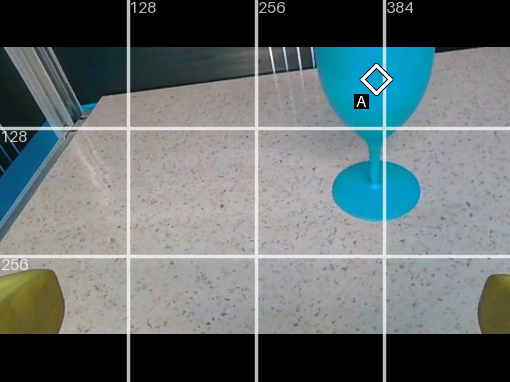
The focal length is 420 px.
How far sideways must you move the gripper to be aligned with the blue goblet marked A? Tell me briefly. Looks like 2.6 inches to the right.
